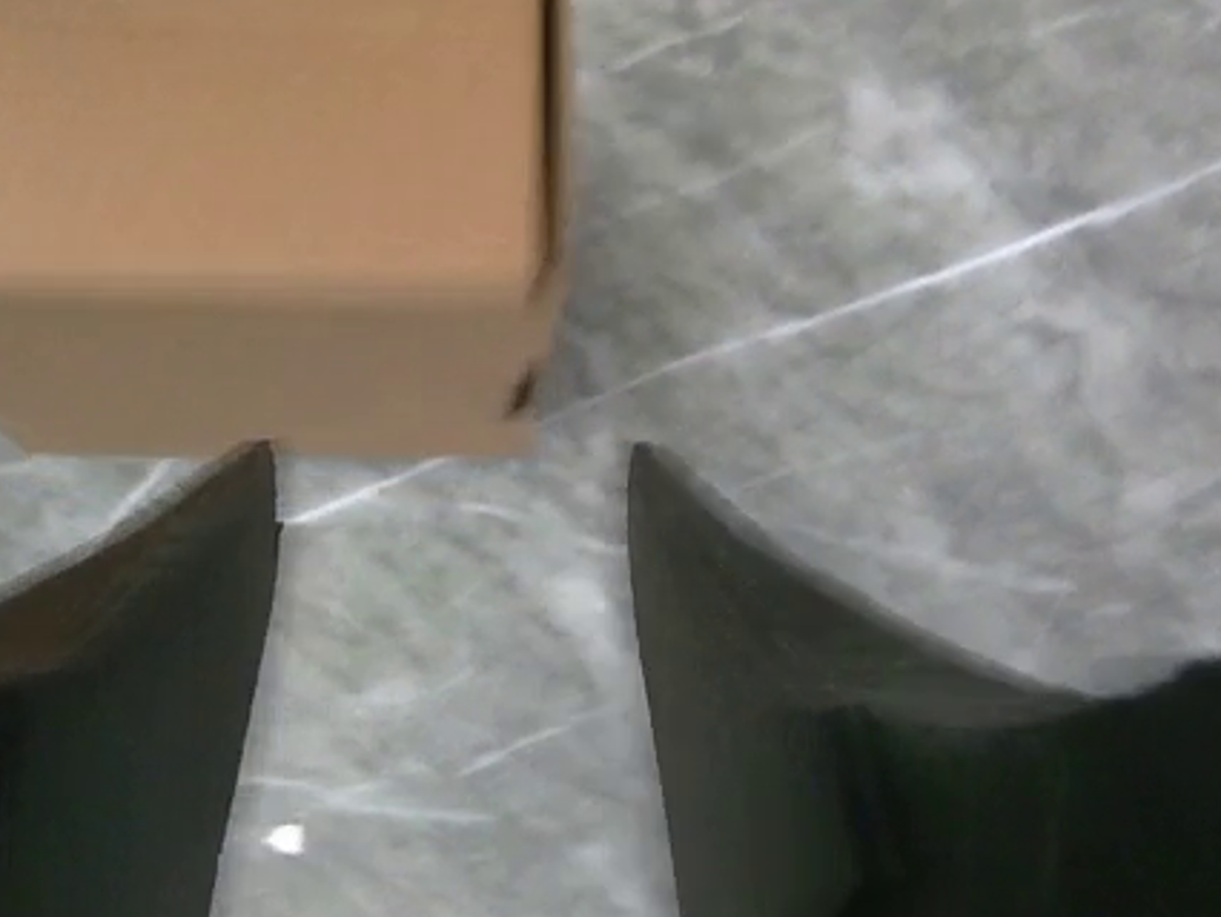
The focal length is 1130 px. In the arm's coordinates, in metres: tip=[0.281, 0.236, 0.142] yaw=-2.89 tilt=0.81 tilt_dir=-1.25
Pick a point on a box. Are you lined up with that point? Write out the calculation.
Box: pixel (184, 199)
Going straight down, the gripper lands at: (490, 410)
Error right in the picture ≈ -0.038 m
Error up in the picture ≈ 0.036 m
Picture right, in the arm's axes = (cos(yaw), sin(yaw)) = (cos(-2.89), sin(-2.89)) = (-0.969, -0.249)
Picture up, in the arm's axes = (-sin(yaw), cos(yaw)) = (0.249, -0.969)
Move = error right × picture right + error up × picture up = -0.038 × (-0.969, -0.249) + 0.036 × (0.249, -0.969) = (0.046, -0.025) m
New position = tip + move = (0.281, 0.236) + (0.046, -0.025) = (0.327, 0.211) m
Length of the move = √(0.046² + (-0.025)²) = 0.052 m
Lined up (within 0.02 m)? 0.052 ≥ 0.02, so no
